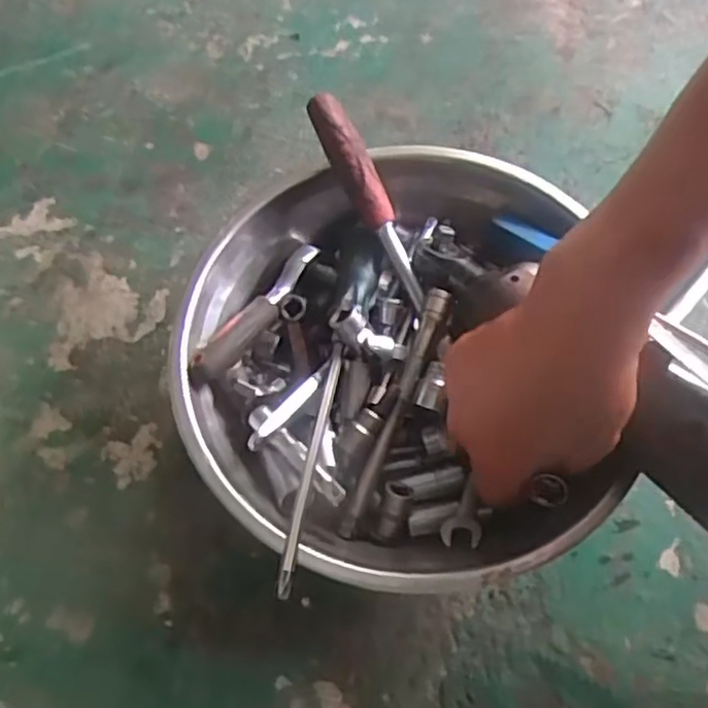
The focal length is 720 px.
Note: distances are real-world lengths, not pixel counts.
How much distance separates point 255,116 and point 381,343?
25.7 cm

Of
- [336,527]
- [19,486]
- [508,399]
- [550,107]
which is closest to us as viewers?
[508,399]

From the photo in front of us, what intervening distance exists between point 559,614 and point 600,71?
43.3 centimetres

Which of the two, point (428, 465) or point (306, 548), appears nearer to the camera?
point (306, 548)

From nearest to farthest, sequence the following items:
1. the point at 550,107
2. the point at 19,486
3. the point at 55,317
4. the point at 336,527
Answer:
1. the point at 336,527
2. the point at 19,486
3. the point at 55,317
4. the point at 550,107

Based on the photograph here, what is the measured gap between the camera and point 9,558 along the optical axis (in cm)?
42.5

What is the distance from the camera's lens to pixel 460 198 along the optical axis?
1.564 feet

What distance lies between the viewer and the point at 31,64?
0.588m

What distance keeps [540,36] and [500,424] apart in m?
0.411

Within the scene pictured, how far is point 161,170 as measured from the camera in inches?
21.96

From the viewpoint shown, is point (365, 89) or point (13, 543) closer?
point (13, 543)

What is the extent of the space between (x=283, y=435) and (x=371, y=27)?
38.6cm

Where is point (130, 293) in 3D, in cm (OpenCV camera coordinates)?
(-15.6, -4.2, 50.4)

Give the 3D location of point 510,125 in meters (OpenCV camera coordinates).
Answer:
(0.124, -0.180, 0.566)

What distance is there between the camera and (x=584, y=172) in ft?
1.801

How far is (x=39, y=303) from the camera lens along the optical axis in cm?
49.8

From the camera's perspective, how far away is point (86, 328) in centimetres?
49.2

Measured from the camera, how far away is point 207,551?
0.428 meters

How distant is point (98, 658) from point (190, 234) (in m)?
0.285

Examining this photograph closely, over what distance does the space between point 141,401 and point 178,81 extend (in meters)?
0.278

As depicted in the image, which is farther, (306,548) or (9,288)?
(9,288)

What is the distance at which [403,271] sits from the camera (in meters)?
0.446

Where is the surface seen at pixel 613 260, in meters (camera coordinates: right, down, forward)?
(0.107, -0.039, 0.294)
